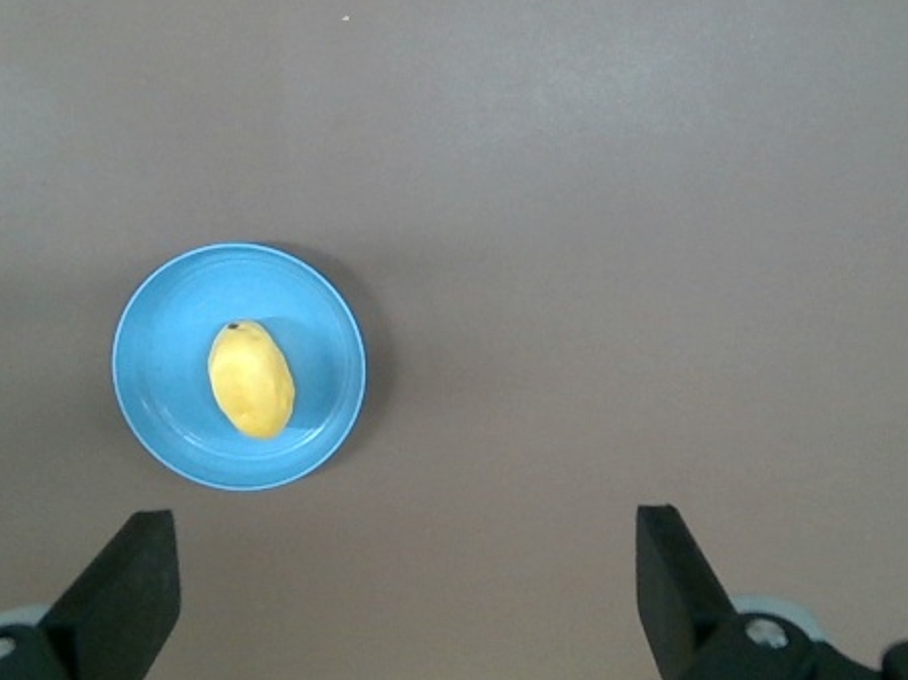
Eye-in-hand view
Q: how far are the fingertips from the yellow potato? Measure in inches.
17.0 in.

